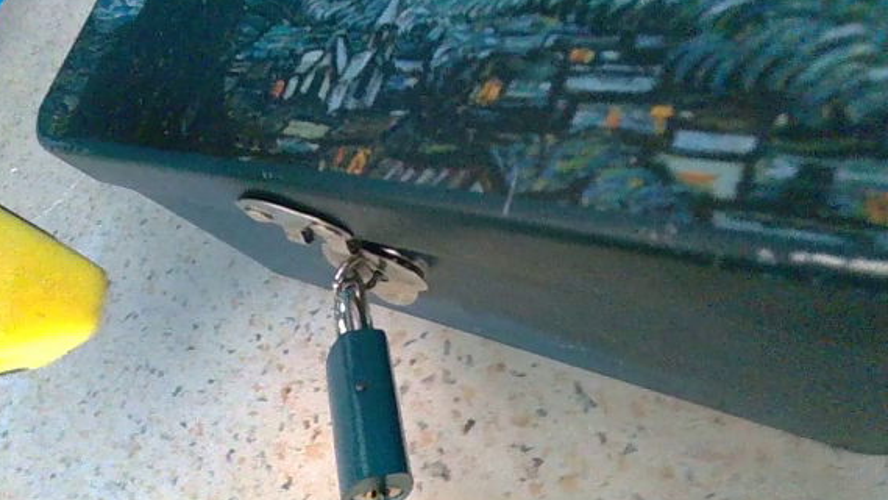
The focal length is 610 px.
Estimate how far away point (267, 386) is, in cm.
17.5
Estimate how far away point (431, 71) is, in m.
0.073
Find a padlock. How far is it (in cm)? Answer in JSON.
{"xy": [373, 461], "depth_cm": 8.9}
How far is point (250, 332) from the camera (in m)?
0.187
